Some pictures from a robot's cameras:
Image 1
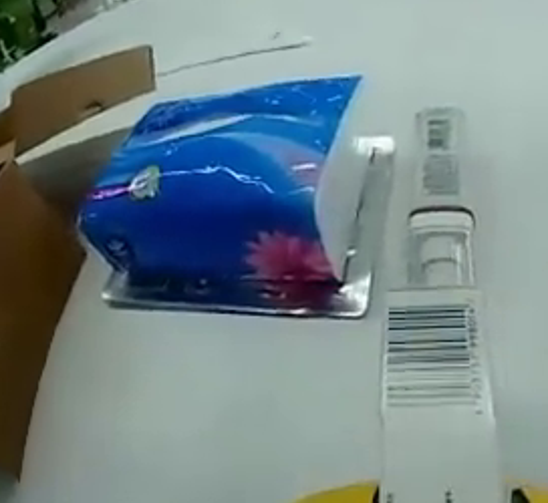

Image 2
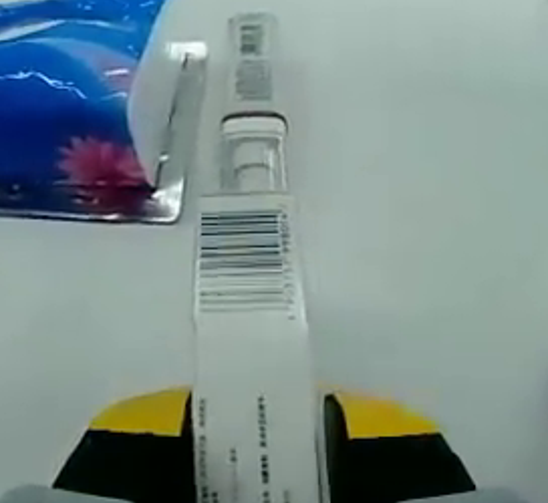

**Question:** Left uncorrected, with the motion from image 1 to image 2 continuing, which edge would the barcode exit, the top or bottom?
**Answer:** top

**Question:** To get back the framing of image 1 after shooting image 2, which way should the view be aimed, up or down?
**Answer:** up

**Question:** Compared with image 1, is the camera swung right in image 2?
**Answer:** yes

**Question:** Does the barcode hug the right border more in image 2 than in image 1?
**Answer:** no

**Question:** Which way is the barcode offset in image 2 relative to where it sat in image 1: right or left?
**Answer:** left

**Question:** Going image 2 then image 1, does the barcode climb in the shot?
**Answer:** no

